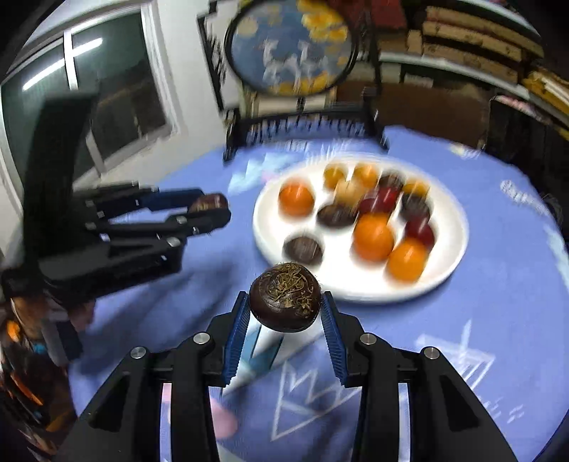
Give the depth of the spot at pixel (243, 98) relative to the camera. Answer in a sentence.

From the viewpoint of this photo, the spot at pixel (243, 98) is 1.359 m away.

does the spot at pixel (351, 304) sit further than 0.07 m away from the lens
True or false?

true

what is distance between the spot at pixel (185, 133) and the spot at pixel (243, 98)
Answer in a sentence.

Between the spot at pixel (185, 133) and the spot at pixel (243, 98), the distance is 0.522 m.

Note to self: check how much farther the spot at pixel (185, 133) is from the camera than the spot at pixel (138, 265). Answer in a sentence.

The offset in depth of the spot at pixel (185, 133) relative to the spot at pixel (138, 265) is 1.096 m.

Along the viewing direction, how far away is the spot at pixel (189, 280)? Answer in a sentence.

In this image, the depth of the spot at pixel (189, 280) is roughly 0.234 m.

